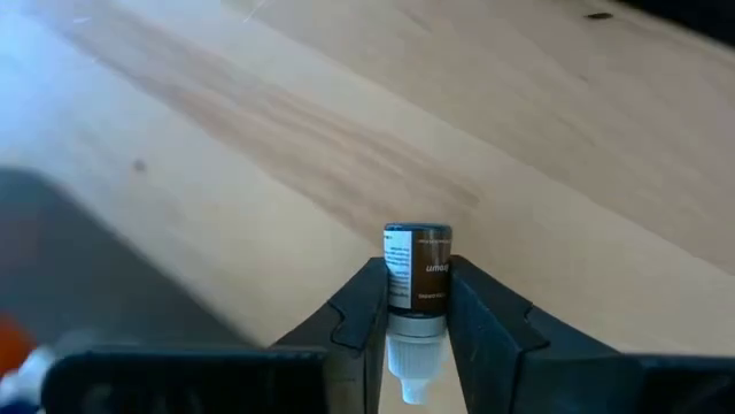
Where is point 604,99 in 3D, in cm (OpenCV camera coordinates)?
(6.5, -3.1, 10.2)

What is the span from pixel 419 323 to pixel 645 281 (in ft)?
0.214

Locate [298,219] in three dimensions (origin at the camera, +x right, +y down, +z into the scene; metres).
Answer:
(-0.026, 0.003, 0.135)

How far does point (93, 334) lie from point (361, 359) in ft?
0.562

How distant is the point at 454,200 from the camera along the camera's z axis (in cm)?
11.6

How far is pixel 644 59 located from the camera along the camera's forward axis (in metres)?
0.099

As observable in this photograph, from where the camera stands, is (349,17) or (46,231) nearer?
(349,17)

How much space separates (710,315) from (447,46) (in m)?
0.104

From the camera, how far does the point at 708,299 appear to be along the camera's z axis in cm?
9.7

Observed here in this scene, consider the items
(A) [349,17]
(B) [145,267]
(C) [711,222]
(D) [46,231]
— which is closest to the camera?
(C) [711,222]

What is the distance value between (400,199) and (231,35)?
89mm

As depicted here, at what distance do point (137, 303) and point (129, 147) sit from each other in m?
0.067

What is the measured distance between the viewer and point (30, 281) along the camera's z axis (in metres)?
0.184

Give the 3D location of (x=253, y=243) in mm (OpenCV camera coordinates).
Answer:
(-45, 12, 142)

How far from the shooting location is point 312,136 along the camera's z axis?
13.1 cm

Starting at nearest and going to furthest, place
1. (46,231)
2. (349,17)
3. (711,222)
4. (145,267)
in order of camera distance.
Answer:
(711,222) < (349,17) < (145,267) < (46,231)

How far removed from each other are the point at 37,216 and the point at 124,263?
2.38 inches

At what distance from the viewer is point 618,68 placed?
0.332 feet

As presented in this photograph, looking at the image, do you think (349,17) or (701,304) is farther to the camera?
(349,17)

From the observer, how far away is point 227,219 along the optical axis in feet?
0.475

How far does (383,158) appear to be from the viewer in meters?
0.123

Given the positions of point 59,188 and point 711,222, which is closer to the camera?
point 711,222

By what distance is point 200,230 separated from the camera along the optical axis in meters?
0.149
